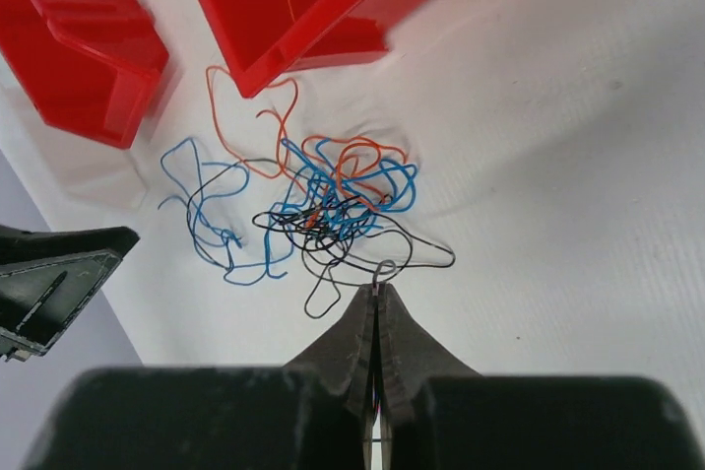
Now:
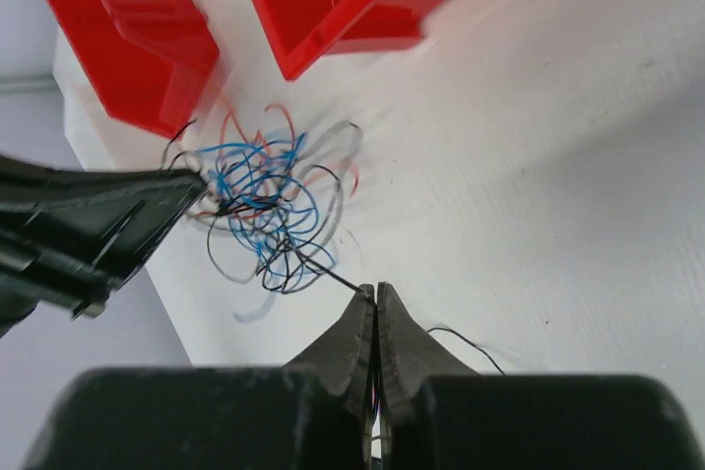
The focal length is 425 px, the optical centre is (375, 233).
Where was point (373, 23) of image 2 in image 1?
[337, 38]
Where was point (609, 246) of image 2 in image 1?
[581, 265]
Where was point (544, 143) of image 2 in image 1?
[515, 162]
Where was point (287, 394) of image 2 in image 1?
on the gripper
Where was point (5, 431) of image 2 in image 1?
out of view
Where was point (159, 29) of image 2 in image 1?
[98, 31]
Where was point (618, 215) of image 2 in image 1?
[589, 235]
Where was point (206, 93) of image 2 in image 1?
[155, 98]
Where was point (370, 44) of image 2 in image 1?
[334, 60]
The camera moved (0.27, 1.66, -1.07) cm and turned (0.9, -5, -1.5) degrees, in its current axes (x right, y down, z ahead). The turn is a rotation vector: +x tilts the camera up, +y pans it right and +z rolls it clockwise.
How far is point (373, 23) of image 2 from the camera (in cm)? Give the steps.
In image 1: (337, 38)
Lens distortion: small
Corrected for the turn = (337, 38) rotated by (-0.9, 5, 1.5) degrees = (379, 46)
Shift in y = 46 - 23 = 23 px
Pixels from centre = 46 - 233 = -187 px
Depth = (focal length * move down - pixels from centre * move ahead) / shift = (425 * 1.66 - (-187) * (-1.07)) / 23 = (705.5 - 200.09) / 23 = 505.41 / 23 = 22.0 cm
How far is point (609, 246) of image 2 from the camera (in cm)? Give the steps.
In image 1: (581, 265)
Lens distortion: small
Corrected for the turn = (581, 265) rotated by (-0.9, 5, 1.5) degrees = (628, 280)
Shift in y = 280 - 246 = 34 px
Pixels from centre = 280 - 233 = 47 px
Depth = (focal length * move down - pixels from centre * move ahead) / shift = (425 * 1.66 - 47 * (-1.07)) / 34 = (705.5 - (-50.29)) / 34 = 755.79 / 34 = 22.2 cm
